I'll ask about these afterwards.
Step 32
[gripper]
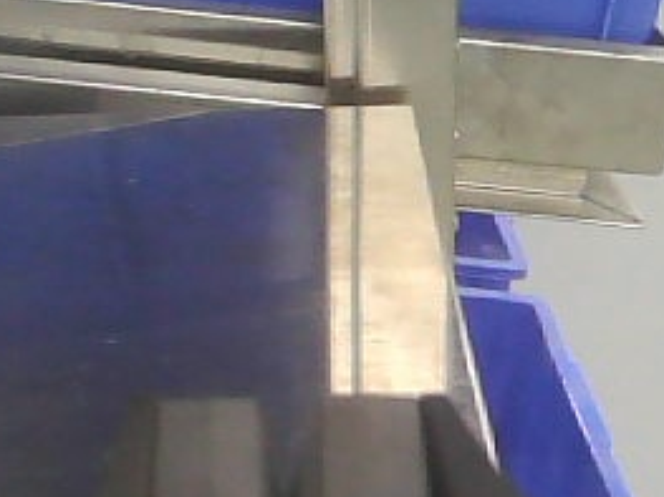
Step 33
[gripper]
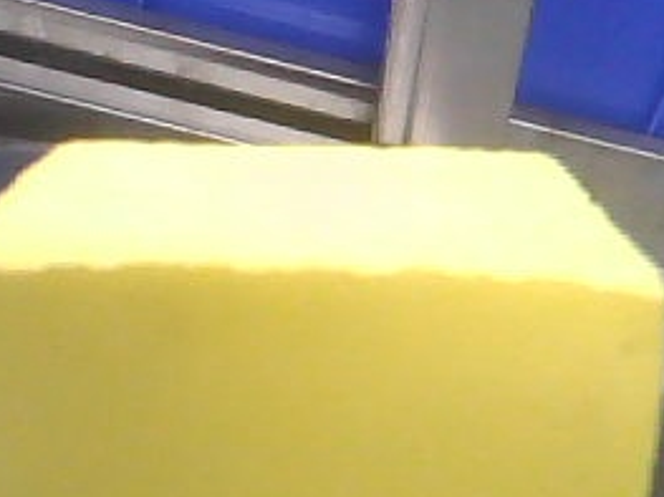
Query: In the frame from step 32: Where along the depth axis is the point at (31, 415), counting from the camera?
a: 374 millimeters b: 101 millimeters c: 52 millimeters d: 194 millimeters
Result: a
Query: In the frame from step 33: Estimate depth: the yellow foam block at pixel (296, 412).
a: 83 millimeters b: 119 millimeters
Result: a
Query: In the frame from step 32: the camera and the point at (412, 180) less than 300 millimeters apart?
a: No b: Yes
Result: a
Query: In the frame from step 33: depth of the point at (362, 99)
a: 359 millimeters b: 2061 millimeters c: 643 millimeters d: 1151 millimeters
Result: c
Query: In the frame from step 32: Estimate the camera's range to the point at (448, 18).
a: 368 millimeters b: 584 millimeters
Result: b
